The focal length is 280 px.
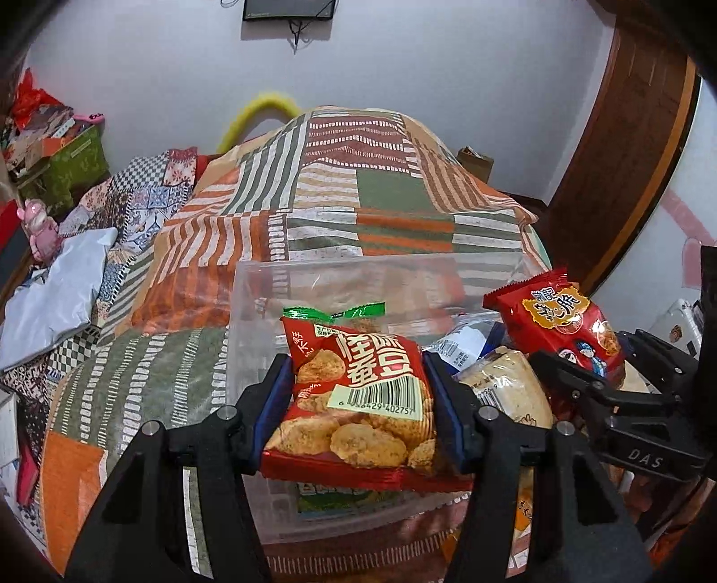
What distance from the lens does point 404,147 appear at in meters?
0.448

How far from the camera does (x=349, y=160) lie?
1.313 feet

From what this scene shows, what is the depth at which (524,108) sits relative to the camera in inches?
49.68

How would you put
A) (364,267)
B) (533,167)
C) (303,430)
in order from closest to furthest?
(303,430) < (364,267) < (533,167)

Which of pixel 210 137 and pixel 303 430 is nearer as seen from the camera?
pixel 303 430

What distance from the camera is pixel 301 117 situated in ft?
1.686

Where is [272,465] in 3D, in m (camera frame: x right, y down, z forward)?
(-0.027, 0.054, 0.070)

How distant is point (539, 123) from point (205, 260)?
2103 millimetres

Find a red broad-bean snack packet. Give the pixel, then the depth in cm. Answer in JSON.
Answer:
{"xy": [359, 404], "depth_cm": 8.9}

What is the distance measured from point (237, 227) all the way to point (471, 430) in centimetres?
29.3

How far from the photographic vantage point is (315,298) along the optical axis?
0.256m

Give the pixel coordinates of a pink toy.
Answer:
(41,229)

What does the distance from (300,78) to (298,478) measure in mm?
1447

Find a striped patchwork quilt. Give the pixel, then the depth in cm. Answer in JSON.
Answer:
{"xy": [359, 202], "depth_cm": 34.2}

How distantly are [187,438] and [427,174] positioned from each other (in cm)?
46.3

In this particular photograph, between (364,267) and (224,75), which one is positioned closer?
(364,267)

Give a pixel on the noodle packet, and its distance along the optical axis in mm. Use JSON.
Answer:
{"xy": [565, 328], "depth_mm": 143}

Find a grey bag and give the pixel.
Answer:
[54,296]

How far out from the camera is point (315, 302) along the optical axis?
0.833ft

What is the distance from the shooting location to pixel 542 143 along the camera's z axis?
147.8cm

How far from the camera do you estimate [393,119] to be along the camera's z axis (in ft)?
1.658

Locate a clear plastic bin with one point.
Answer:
(251, 323)

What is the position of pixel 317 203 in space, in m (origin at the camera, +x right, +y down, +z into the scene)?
(-0.053, -0.107, 0.329)
